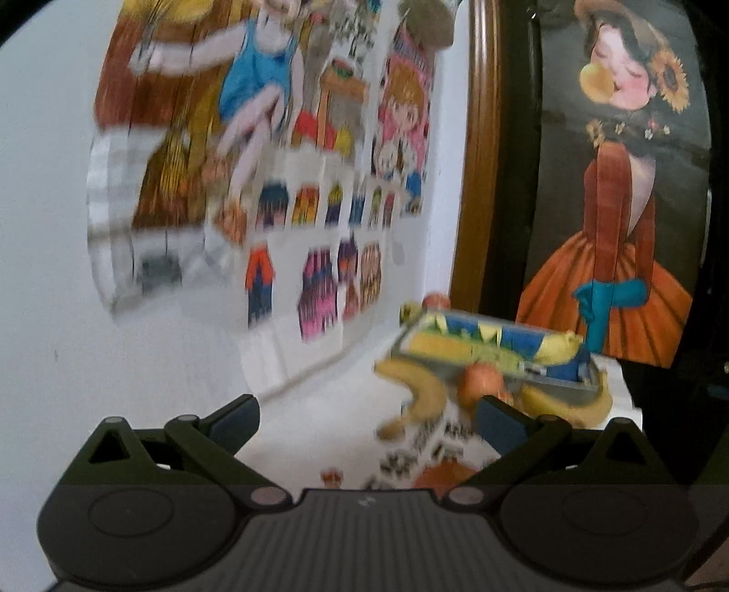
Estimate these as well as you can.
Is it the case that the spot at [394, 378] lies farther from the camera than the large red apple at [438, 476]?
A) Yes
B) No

A)

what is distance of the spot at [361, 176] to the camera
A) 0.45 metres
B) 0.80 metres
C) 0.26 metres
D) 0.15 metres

A)

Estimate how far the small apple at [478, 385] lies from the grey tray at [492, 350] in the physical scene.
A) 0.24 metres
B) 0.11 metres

A)

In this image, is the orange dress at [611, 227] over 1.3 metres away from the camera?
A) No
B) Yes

A)

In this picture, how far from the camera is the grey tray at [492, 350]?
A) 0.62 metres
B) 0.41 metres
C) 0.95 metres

A)

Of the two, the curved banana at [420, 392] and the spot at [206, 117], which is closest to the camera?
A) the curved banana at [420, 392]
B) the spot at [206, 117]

B)

